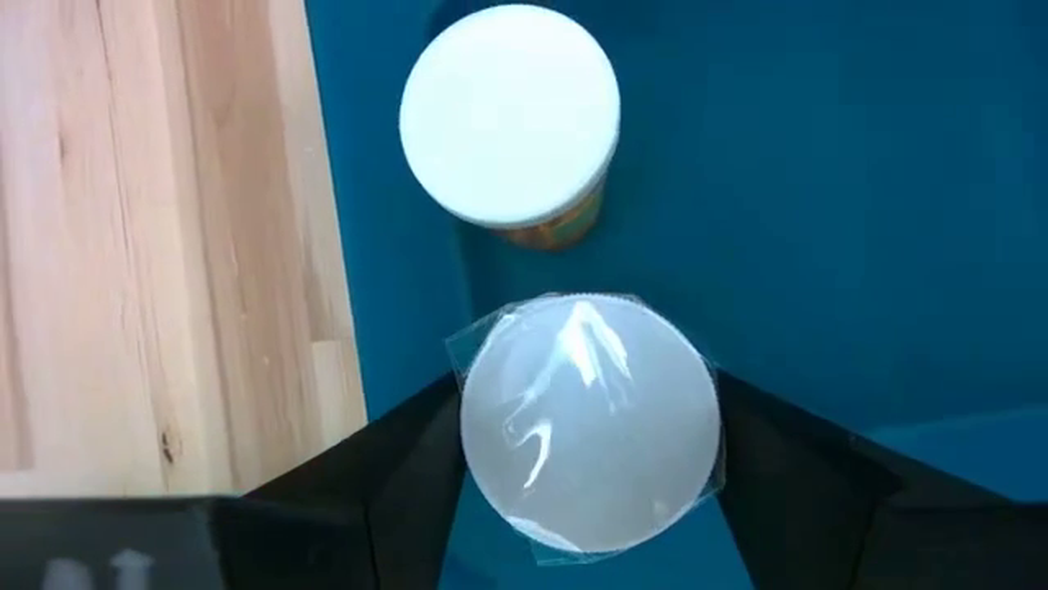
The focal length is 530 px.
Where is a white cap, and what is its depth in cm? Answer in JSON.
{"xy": [511, 90], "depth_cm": 10.6}
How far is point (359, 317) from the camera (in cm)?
10.9
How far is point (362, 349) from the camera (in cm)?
10.8
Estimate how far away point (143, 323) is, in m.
0.188
